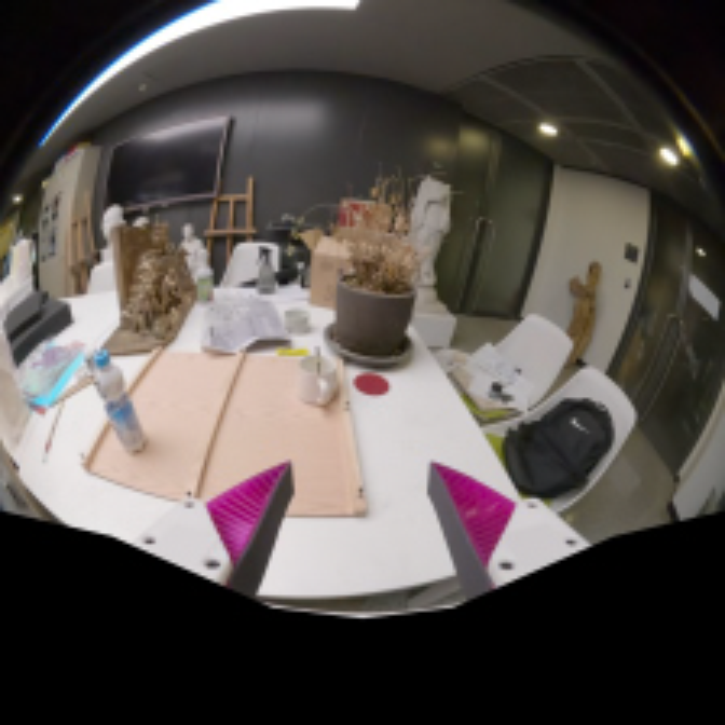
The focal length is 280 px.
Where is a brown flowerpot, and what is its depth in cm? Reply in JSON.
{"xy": [377, 318], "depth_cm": 72.0}
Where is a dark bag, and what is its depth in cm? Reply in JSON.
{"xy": [558, 451], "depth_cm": 76.6}
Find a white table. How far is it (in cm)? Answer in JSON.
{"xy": [390, 519], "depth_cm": 40.2}
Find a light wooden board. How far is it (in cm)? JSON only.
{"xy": [169, 422], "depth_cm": 48.0}
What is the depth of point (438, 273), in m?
3.18
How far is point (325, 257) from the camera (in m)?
1.01
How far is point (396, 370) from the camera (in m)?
0.79
